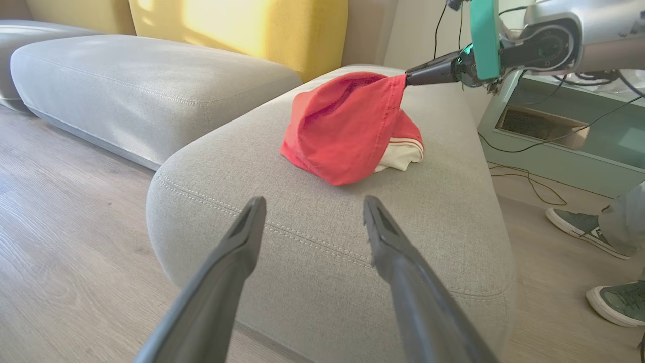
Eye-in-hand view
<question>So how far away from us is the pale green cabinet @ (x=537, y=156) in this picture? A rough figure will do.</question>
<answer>Estimated at 120 cm.</answer>
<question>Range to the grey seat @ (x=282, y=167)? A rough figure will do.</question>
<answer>The depth is 36 cm.</answer>
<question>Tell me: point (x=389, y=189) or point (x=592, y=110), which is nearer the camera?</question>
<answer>Looks like point (x=389, y=189).</answer>
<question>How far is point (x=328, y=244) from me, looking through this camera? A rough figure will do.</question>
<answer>I'd say 28 cm.</answer>
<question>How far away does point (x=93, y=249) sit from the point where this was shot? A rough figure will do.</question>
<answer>It's roughly 60 cm from the lens.</answer>
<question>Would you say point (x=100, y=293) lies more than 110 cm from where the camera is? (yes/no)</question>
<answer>No.</answer>
